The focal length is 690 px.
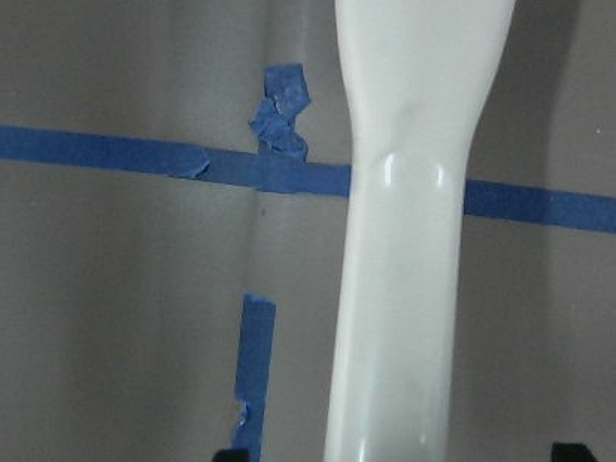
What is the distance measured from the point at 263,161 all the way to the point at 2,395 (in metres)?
0.114

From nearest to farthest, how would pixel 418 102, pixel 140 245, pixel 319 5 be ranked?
pixel 418 102
pixel 319 5
pixel 140 245

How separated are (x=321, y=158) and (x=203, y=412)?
8.6 cm

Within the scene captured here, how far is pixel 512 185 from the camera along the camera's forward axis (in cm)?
18.8

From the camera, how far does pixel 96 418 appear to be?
22.1 cm

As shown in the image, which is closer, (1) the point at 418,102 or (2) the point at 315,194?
(1) the point at 418,102

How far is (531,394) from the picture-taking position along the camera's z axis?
0.197 m

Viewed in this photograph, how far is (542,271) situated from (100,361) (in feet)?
0.443

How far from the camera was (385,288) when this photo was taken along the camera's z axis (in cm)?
13.9

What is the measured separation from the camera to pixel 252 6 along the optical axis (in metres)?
0.192

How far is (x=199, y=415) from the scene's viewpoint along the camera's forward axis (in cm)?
21.5

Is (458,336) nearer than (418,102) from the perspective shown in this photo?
No

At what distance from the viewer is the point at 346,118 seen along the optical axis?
0.192 metres

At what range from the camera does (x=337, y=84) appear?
19.1 cm

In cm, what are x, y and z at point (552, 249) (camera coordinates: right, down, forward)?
(6.8, 0.5, 18.9)

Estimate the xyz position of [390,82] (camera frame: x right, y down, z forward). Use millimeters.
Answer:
(16, -29, 137)

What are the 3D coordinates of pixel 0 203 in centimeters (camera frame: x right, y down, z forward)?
(-9.3, -0.8, 21.5)

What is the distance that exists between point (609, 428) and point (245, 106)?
13.9 centimetres

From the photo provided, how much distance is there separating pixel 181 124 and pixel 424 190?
90 millimetres

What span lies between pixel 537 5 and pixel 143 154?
4.60 inches

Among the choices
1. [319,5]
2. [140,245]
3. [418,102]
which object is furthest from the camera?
[140,245]

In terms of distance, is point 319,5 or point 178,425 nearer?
point 319,5

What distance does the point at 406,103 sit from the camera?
0.136 m
